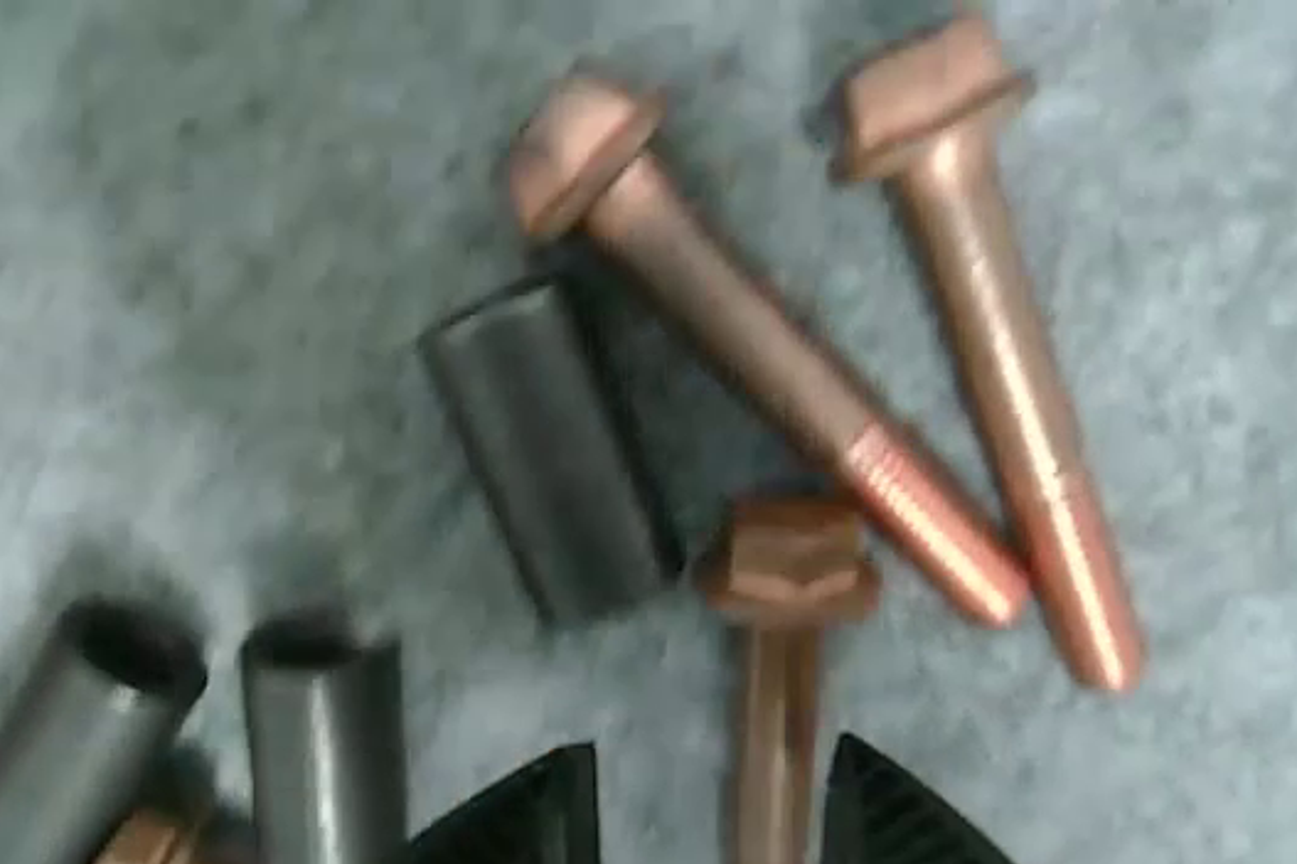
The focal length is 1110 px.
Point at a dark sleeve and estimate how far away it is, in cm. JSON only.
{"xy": [557, 444], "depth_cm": 11.5}
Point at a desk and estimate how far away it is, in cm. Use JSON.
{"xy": [1258, 296], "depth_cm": 12.2}
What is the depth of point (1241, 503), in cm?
13.1
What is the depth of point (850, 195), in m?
0.119
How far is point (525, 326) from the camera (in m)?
0.111
